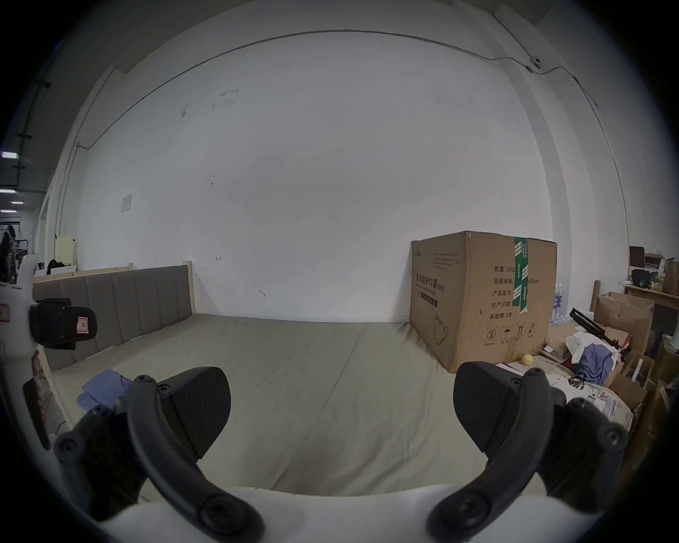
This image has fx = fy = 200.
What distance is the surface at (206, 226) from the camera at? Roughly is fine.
~119 centimeters
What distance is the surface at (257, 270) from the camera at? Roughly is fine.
~120 centimeters
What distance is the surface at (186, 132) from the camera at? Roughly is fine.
~113 centimeters
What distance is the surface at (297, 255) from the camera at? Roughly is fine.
~119 centimeters
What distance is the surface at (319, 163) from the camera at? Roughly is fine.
~113 centimeters
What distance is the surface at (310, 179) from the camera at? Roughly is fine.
~114 centimeters
